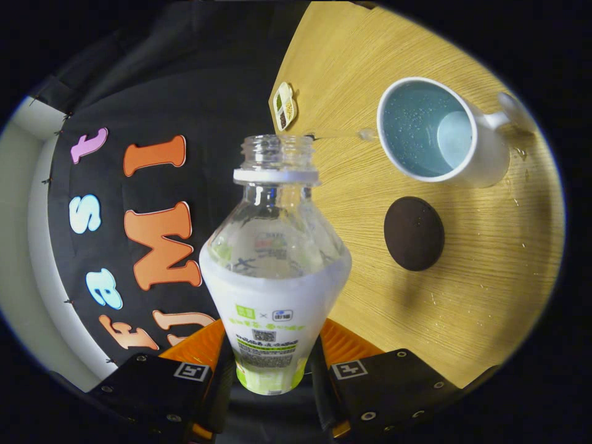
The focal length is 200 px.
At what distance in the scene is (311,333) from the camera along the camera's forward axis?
0.082 meters

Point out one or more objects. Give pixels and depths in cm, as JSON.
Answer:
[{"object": "bottle", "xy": [272, 290], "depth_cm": 6.2}]

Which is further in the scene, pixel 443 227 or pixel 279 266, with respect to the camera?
pixel 443 227

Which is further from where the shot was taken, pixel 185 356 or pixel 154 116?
pixel 154 116

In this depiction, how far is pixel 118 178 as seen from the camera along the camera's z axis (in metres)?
0.577

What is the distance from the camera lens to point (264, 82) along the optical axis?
2.363 ft

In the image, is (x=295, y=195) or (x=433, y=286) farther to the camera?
(x=433, y=286)

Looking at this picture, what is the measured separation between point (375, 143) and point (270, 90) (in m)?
0.741

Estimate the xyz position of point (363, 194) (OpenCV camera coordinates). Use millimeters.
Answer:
(120, -56, 343)

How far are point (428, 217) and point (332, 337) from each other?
0.214 metres

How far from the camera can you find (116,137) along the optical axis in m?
0.556

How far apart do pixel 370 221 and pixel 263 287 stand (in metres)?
0.309

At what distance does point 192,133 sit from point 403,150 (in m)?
0.777

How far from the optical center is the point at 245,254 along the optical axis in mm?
68

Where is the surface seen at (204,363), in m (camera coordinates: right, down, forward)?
(-0.042, 0.080, 0.067)

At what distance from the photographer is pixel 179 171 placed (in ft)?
2.133

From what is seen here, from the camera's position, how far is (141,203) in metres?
0.610

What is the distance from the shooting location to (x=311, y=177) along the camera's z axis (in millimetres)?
74
